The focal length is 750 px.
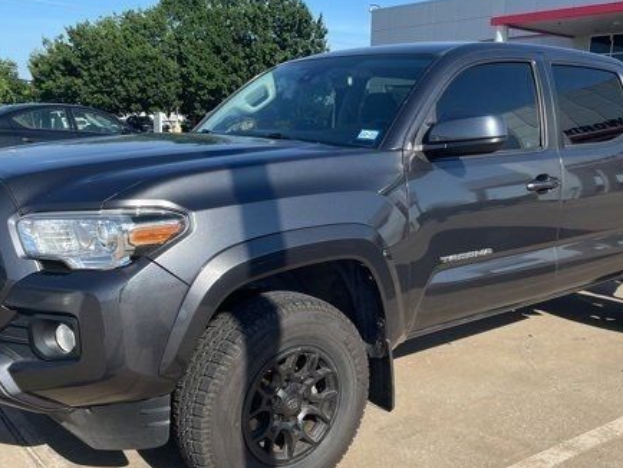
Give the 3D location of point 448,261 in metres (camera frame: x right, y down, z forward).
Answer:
(0.65, 0.13, 3.51)

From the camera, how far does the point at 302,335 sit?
9.56 feet

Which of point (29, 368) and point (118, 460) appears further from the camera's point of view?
point (118, 460)

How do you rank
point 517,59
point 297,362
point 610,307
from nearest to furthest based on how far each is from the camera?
1. point 297,362
2. point 517,59
3. point 610,307

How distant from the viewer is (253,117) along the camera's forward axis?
4181mm

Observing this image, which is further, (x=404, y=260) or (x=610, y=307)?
(x=610, y=307)

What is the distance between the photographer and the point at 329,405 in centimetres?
311

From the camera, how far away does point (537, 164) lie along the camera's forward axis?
155 inches

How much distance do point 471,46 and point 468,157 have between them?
0.63m

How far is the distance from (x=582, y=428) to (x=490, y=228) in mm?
1144

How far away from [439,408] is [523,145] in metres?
1.47

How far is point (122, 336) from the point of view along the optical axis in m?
2.48

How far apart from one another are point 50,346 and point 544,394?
2.83 metres

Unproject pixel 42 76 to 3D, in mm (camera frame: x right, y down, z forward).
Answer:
(-14258, -8300, 40724)

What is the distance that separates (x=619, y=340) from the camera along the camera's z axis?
17.1ft

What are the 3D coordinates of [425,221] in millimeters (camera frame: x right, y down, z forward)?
(514, -54, 3345)

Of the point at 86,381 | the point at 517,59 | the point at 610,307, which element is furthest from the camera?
the point at 610,307

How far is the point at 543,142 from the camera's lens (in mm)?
4037

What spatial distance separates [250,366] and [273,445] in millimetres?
422

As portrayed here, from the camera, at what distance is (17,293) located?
2.56 m

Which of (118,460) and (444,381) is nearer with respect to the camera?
(118,460)

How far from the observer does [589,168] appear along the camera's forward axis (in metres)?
4.24

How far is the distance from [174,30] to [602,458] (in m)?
40.9
